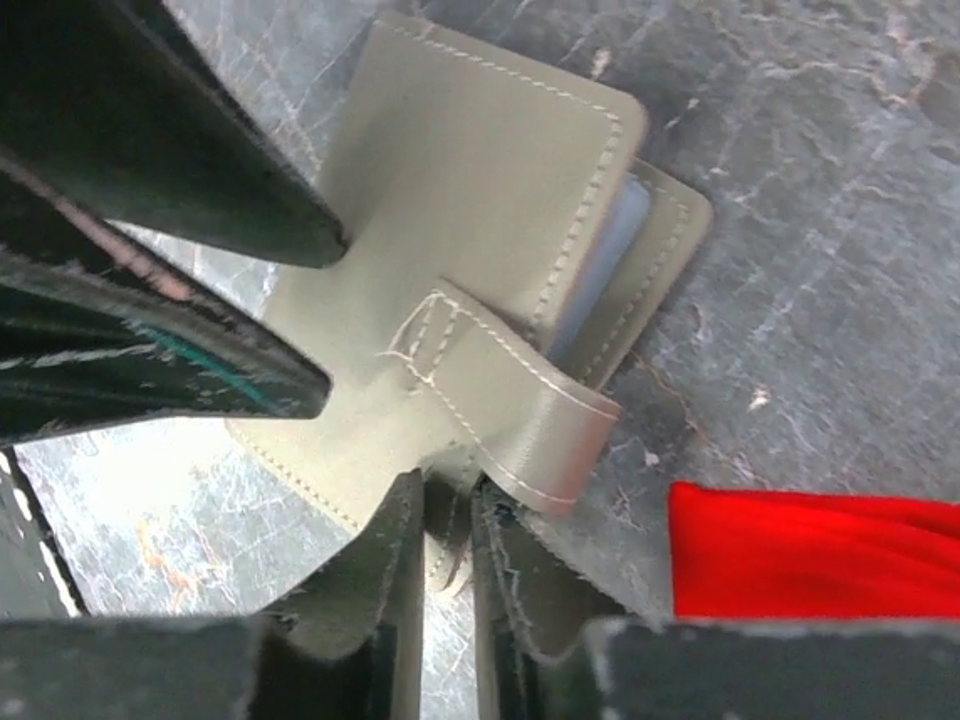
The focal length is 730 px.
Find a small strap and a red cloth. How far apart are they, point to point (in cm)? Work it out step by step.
Small strap: pixel (532, 420), depth ≈ 11.8 cm
Red cloth: pixel (784, 554), depth ≈ 12.7 cm
Offset in the image plane ≈ 5.1 cm
Depth offset = 12.7 - 11.8 = 0.9 cm
Distance = √(offset in the image plane² + depth offset²) = √(5.1² + 0.9²) = 5.2 cm
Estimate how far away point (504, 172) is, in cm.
12.8
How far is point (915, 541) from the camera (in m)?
0.114
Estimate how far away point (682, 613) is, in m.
0.144
